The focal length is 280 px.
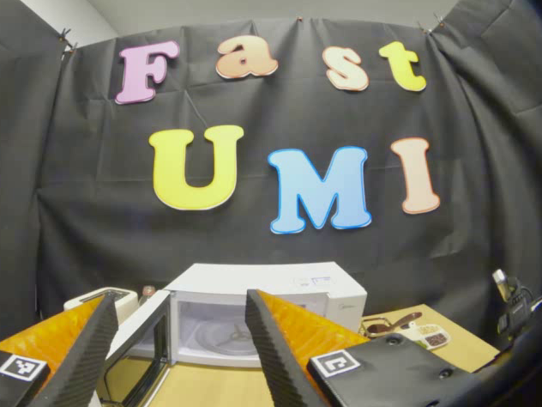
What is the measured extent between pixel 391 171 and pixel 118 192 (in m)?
1.016

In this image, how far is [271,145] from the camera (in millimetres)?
945

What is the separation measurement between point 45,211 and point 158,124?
631mm

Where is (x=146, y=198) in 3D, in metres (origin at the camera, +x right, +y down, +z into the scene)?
(-0.435, -0.013, 0.891)

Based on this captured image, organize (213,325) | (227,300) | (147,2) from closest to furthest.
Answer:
(227,300), (213,325), (147,2)

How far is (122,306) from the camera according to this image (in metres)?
0.625

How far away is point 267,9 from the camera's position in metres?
2.000

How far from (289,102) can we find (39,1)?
6.917 ft

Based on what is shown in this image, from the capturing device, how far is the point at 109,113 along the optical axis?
0.928m

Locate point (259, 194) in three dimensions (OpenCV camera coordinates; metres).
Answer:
(-0.039, -0.034, 0.930)

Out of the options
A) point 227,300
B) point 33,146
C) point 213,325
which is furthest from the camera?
point 33,146

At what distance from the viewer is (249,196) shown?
928 mm

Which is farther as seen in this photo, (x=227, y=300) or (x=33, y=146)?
(x=33, y=146)

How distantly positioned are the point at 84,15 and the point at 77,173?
2122 mm

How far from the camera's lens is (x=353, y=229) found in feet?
3.078

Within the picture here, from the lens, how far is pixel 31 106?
28.92 inches

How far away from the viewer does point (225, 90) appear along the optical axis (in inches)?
38.07

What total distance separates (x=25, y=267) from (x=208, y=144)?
91.3 centimetres

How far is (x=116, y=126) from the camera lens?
0.921 meters

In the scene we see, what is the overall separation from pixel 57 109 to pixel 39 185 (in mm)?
414

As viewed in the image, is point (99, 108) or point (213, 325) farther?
point (99, 108)

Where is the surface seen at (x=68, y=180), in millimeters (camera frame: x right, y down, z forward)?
(-773, -85, 842)
